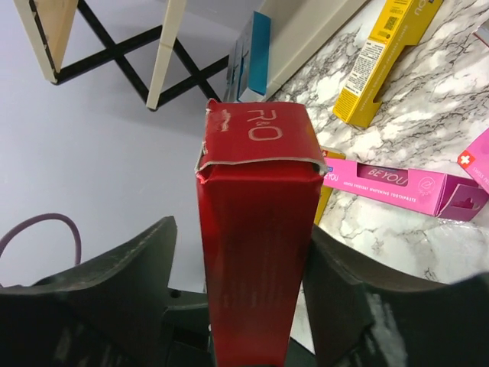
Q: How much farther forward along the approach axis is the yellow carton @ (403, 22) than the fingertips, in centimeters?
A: 21.7 cm
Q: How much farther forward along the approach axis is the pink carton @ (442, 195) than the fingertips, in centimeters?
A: 5.0 cm
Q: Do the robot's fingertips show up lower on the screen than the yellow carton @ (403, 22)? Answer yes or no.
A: yes
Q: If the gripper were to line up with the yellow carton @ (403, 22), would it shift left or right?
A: right
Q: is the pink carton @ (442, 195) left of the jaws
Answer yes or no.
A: no
